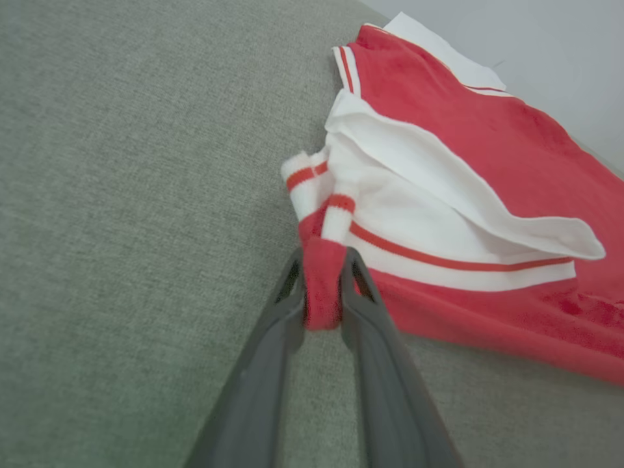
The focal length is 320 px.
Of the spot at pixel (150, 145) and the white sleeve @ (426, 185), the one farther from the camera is the white sleeve @ (426, 185).
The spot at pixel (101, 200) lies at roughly 4 in from the camera.
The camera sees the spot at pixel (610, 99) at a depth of 21 in.
